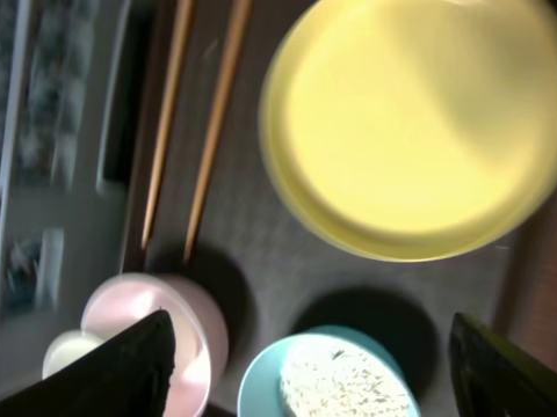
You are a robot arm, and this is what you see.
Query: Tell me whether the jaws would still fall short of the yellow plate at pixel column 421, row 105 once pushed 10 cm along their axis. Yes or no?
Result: Yes
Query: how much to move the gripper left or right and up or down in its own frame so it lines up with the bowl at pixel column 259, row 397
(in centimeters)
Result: The gripper should go 3.4 cm left and 16.5 cm down.
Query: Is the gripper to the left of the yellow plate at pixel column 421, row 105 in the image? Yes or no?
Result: Yes
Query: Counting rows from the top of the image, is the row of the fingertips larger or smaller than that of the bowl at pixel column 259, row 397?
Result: The row number is smaller for the fingertips.
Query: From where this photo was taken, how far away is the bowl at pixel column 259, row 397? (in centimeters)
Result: Roughly 26.8 cm from the viewpoint.
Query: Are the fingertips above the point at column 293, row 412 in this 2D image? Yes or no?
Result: Yes.
